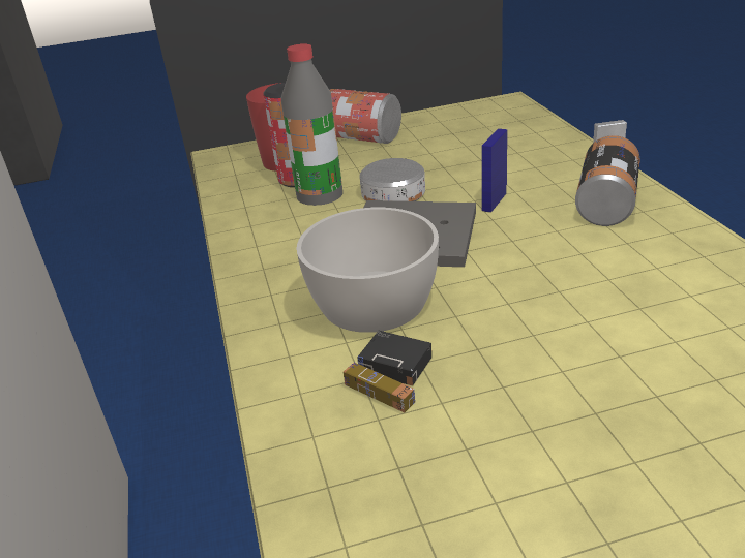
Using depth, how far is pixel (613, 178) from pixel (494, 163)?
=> 5 inches
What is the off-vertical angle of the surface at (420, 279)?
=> 6 deg
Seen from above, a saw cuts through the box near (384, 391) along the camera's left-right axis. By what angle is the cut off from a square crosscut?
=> 49 deg
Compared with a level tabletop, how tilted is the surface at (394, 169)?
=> 0 deg
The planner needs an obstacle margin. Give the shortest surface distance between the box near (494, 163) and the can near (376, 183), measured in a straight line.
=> 3 inches
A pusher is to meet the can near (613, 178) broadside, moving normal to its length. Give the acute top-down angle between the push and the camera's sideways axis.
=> 23 deg
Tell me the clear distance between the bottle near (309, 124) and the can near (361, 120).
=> 5 inches
